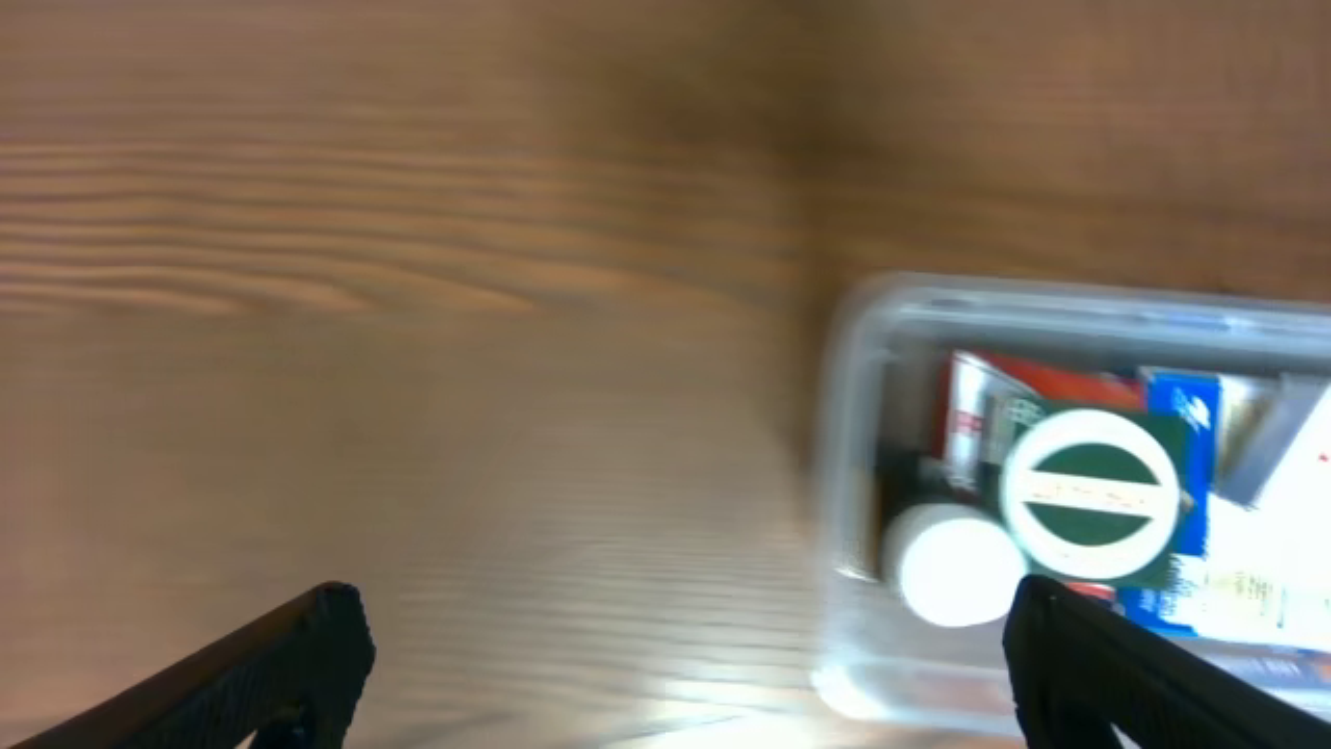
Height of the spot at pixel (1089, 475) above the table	6.7 centimetres
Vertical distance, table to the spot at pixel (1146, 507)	6.7 centimetres
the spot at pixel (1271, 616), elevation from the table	2.8 centimetres
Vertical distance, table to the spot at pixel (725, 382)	0.0 centimetres
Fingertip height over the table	20.4 centimetres
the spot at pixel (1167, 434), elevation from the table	6.2 centimetres
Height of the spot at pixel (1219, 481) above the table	3.3 centimetres
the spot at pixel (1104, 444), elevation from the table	6.6 centimetres
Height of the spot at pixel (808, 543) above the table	0.0 centimetres
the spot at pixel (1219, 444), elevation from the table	3.0 centimetres
